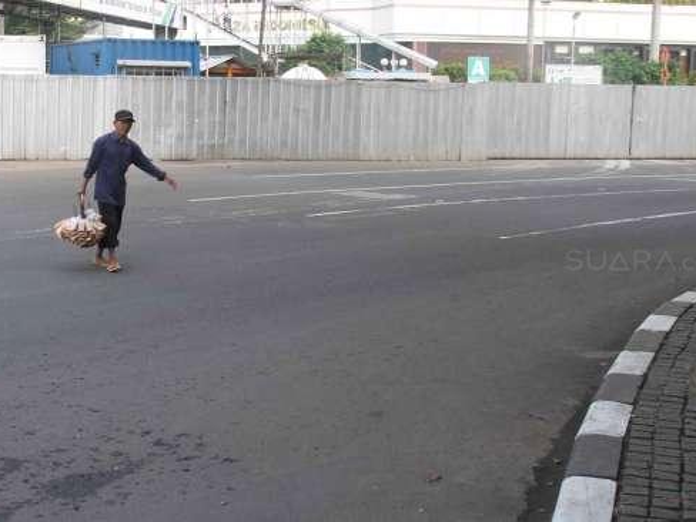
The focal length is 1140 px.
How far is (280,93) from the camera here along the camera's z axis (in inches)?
1087

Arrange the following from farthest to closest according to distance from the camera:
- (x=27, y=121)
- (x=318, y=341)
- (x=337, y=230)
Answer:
(x=27, y=121) → (x=337, y=230) → (x=318, y=341)

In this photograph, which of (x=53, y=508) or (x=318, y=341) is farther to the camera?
(x=318, y=341)

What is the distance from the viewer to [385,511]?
4.97 metres

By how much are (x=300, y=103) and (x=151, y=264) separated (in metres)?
17.0

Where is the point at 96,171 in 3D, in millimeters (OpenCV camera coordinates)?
(-2509, -889, 11298)

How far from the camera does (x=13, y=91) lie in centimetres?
2489

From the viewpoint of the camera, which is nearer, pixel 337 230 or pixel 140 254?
pixel 140 254

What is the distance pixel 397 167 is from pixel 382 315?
17.8m

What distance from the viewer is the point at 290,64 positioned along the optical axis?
52.2 meters

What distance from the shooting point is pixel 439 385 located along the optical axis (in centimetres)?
716

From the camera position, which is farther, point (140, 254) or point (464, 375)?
point (140, 254)

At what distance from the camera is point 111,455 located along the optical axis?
220 inches

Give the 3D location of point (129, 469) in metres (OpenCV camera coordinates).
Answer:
(-1.04, 0.99, 5.40)

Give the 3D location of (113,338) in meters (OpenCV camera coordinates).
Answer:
(-1.66, 0.55, 8.03)

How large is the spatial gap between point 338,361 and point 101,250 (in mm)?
4159

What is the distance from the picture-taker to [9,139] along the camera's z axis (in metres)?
24.9

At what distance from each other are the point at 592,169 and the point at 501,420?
22.2 meters

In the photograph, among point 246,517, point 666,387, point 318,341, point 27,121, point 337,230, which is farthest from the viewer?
point 27,121

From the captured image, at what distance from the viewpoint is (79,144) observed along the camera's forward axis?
2561cm

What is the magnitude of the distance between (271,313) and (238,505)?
4.18m

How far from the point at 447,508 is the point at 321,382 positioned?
2.17 m

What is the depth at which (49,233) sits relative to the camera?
13.3 metres
